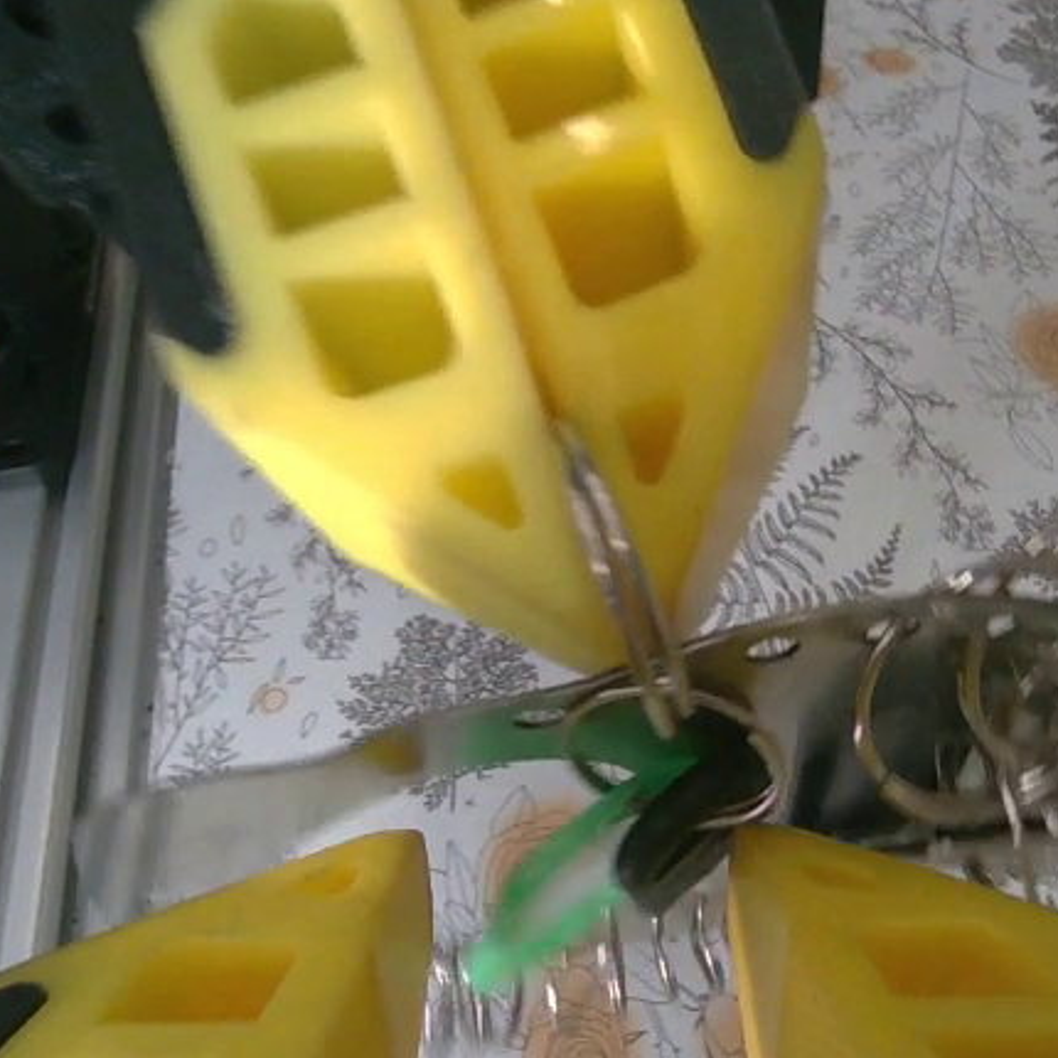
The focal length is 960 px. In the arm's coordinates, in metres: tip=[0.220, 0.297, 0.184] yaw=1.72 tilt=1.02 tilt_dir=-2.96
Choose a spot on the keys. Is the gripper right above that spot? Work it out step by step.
Keys: pixel (749, 756)
Going straight down, the gripper lands at: (611, 1032)
Error right in the image ~ 0.016 m
Error up in the image ~ 0.008 m
Image right, in the arm's axes = (cos(yaw), sin(yaw)) = (cos(1.72), sin(1.72)) = (-0.149, 0.989)
Image up, in the arm's axes = (-sin(yaw), cos(yaw)) = (-0.989, -0.149)
Move = error right * image right + error up * image up = 0.016 * (-0.149, 0.989) + 0.008 * (-0.989, -0.149) = (-0.010, 0.015) m
Target = tip + move = (0.220, 0.297) + (-0.010, 0.015) = (0.210, 0.312) m
Distance to move = sqrt((-0.010)**2 + 0.015**2) = 0.018 m
Lined up (within 0.02 m)? 0.018 < 0.02, so yes
